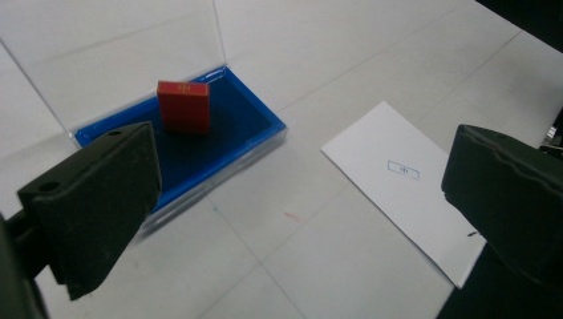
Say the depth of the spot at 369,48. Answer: Maybe 349 millimetres.
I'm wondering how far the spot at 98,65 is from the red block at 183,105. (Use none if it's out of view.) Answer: That's roughly 75 millimetres.
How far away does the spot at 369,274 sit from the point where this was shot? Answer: The spot at 369,274 sits about 206 millimetres away.
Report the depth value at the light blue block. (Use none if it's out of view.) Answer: none
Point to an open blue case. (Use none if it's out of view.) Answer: 248,125
